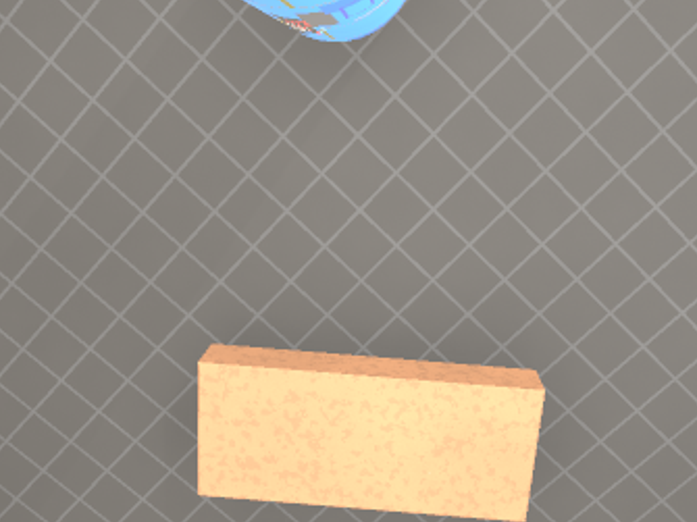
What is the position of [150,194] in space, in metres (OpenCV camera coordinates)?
(-0.071, -0.024, 0.256)

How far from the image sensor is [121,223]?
0.850ft

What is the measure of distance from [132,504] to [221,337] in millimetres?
84

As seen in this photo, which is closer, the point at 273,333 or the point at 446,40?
the point at 446,40

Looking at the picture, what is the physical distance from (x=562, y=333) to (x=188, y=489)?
0.529 feet

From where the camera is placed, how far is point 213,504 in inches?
11.17

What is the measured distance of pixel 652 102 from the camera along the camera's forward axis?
23.5 cm

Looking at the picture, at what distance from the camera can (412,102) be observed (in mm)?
241

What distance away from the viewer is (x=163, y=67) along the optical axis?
24.5cm

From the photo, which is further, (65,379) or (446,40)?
(65,379)

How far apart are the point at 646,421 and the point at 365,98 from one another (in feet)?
0.528

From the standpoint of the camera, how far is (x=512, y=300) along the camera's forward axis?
0.254 m

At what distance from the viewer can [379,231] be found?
0.828ft

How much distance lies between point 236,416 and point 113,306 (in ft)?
0.209

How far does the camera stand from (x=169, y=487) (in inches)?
11.16

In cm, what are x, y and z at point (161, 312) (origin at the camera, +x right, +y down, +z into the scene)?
(-7.0, 2.0, 26.6)

